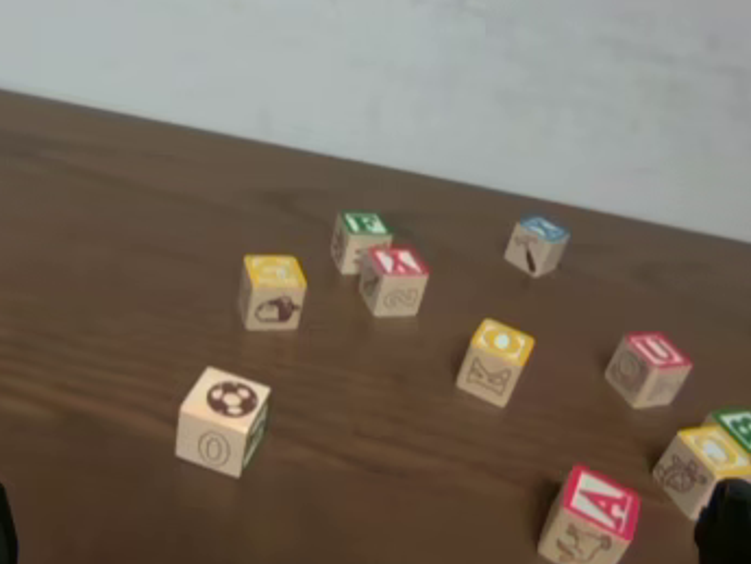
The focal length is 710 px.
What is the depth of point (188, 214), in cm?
48.3
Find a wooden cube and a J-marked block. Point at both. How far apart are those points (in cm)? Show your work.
Wooden cube: at (591, 528), depth ≈ 28.4 cm
J-marked block: at (499, 353), depth ≈ 36.9 cm
Difference across the image ≈ 6.3 cm
Depth difference = 36.9 - 28.4 = 8.5 cm
Straight-line distance = √(difference across the image² + depth difference²) = √(6.3² + 8.5²) = 10.6 cm
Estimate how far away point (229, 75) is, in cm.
58.4
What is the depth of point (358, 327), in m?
0.412
